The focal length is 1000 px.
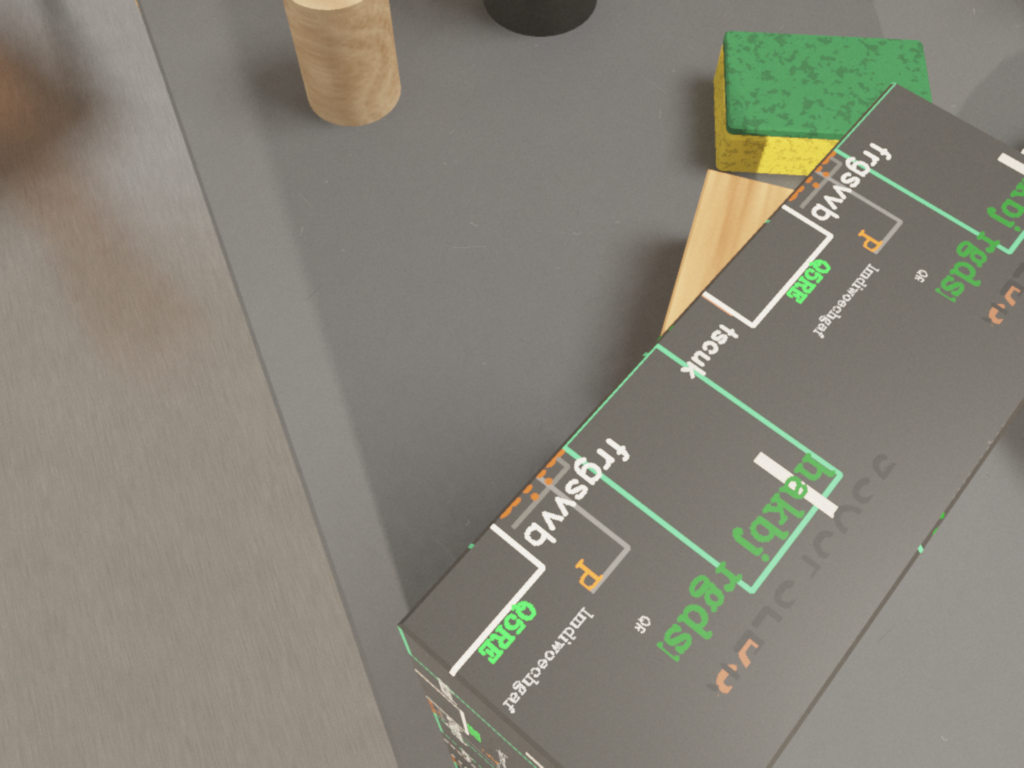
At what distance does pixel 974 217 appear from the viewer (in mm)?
200

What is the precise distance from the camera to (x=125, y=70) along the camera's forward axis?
1527 mm

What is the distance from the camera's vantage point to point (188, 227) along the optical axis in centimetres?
139.0

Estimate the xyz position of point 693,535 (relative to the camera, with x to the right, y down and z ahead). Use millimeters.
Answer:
(31, 26, 169)

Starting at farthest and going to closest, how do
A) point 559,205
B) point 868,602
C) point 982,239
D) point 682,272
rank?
point 559,205 > point 682,272 > point 982,239 > point 868,602

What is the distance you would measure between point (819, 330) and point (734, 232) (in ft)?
0.695

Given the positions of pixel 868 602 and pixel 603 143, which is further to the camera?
pixel 603 143

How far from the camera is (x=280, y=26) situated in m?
0.512

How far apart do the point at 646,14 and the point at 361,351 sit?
9.42 inches

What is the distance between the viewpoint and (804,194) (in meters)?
0.203

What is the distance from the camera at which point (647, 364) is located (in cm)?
18.4

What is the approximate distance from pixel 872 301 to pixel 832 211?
0.022m

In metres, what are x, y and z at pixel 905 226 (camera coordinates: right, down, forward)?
(0.078, -0.031, 0.199)

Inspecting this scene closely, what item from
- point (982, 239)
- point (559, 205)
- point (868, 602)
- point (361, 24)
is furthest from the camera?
point (559, 205)

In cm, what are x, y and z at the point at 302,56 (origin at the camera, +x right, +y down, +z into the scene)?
(-9.5, -14.8, 45.1)

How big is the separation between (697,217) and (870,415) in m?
0.227

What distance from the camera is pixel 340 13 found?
1.381ft

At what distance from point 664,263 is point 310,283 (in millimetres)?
156

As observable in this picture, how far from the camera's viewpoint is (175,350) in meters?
1.299

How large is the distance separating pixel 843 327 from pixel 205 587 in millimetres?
1080

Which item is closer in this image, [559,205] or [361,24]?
[361,24]

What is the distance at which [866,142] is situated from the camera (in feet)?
0.685
